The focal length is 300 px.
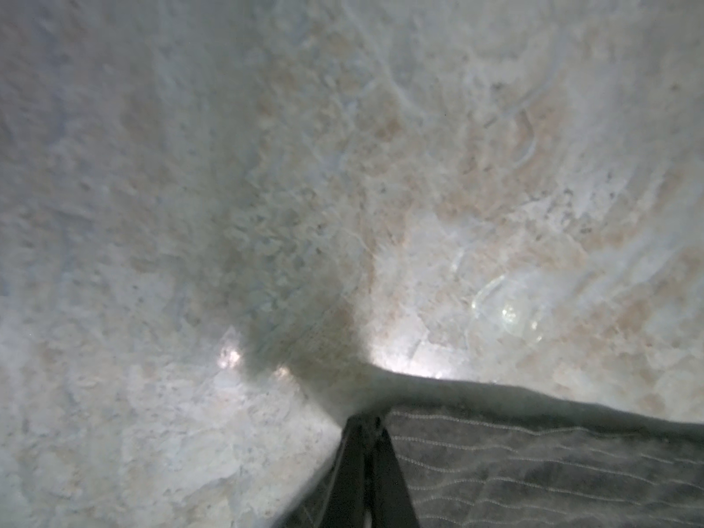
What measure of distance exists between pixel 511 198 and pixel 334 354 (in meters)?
0.062

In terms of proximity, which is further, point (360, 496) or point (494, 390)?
point (494, 390)

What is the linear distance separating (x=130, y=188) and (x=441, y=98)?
0.225 ft

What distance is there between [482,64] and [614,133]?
39 millimetres

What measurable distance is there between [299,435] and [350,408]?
0.019 metres

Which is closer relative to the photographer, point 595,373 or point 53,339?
point 53,339

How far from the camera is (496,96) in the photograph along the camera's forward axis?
0.215 ft

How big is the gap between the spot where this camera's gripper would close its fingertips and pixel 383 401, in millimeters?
14

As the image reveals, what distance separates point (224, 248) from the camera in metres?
0.071

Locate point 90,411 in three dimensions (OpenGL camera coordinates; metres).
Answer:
(-0.072, -0.038, -0.083)

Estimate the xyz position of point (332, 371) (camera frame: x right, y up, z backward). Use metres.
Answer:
(-0.006, -0.030, -0.088)

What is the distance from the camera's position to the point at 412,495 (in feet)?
0.366

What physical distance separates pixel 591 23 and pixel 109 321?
0.416 ft

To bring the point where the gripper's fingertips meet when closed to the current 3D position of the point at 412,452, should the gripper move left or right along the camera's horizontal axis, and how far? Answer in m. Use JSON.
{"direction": "right", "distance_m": 0.018}

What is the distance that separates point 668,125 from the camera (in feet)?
0.237

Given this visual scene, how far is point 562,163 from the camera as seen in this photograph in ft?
0.238

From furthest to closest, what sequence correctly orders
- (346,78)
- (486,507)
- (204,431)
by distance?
(486,507)
(204,431)
(346,78)

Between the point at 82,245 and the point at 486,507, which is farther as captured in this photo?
the point at 486,507

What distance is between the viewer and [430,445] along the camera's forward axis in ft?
0.334

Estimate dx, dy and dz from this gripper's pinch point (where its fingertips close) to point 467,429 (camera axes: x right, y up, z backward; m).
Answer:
(0.038, -0.001, -0.009)

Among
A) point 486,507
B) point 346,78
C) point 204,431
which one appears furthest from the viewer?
point 486,507

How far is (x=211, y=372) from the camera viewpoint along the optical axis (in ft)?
0.274

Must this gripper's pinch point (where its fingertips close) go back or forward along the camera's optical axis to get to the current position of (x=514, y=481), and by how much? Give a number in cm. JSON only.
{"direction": "forward", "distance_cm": 2.7}

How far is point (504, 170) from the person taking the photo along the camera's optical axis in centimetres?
7.2

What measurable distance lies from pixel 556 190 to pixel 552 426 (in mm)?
88

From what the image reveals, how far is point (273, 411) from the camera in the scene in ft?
0.299

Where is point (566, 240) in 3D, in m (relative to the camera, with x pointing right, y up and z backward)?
(0.060, 0.006, -0.081)
